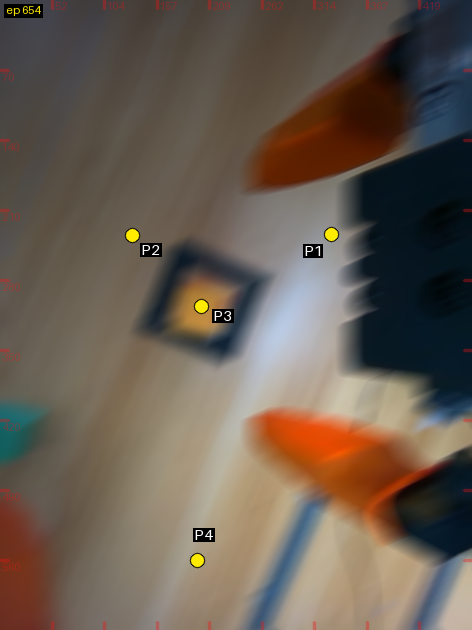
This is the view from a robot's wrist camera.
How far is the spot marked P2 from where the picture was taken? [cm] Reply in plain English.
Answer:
Depth: 39.6 centimeters.
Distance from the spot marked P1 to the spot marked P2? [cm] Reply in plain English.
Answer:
About 21.2 centimeters apart.
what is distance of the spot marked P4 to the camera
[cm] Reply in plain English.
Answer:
Depth: 43.2 centimeters.
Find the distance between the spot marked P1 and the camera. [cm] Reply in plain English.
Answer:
I'd say 42.1 centimeters.
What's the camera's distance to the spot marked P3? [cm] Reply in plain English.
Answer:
Approximately 33.0 centimeters.
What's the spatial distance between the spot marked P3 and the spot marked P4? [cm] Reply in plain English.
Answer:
Around 30.3 centimeters.
